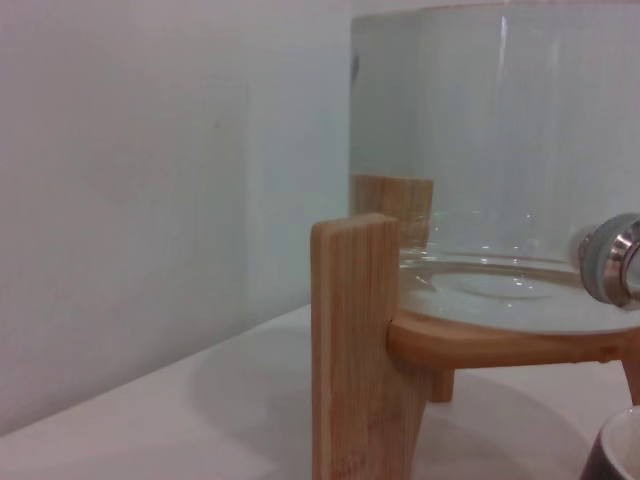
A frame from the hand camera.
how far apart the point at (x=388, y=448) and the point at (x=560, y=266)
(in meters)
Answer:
0.101
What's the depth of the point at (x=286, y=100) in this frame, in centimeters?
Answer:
47.9
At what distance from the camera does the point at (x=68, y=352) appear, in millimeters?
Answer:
377
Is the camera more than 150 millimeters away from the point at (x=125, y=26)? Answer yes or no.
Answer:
Yes
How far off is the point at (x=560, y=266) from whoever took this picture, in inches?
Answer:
8.9
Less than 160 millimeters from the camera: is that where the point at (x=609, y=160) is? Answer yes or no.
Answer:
No
